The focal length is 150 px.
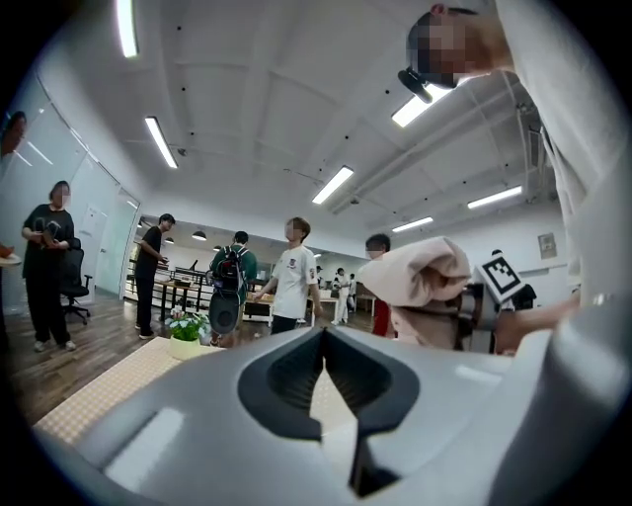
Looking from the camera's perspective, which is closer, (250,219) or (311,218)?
(250,219)

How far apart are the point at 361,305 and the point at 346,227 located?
3180 millimetres

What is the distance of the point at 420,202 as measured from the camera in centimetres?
326.9

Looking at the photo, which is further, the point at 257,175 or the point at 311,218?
the point at 311,218

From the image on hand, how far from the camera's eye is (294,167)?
304.3cm

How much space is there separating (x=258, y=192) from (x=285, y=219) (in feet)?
3.41

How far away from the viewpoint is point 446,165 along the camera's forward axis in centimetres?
207.7

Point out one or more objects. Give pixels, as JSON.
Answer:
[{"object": "raised cloth", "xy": [420, 272]}]

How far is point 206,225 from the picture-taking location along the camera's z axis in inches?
115.99

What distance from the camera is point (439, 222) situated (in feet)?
12.31

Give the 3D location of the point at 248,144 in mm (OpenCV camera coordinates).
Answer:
(-1388, -2136, 2443)

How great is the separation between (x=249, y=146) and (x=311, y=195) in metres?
1.95

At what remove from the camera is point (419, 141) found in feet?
6.14

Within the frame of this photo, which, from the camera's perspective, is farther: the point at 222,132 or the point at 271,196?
the point at 271,196

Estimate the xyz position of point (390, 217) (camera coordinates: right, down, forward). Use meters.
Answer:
(2.209, -1.019, 4.202)

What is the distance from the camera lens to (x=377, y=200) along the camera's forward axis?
11.753 feet

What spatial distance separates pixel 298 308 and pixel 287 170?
86.54 inches

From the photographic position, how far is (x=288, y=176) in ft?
10.87
